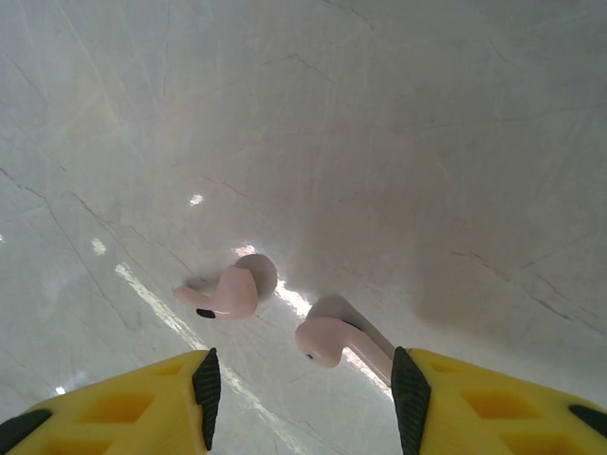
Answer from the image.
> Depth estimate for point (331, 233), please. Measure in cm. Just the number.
10.7
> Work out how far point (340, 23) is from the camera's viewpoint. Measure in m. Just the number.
0.092
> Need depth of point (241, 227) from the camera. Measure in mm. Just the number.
117
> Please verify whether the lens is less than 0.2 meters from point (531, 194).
yes
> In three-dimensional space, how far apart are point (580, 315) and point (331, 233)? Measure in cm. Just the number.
6.5
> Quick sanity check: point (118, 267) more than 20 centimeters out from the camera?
no
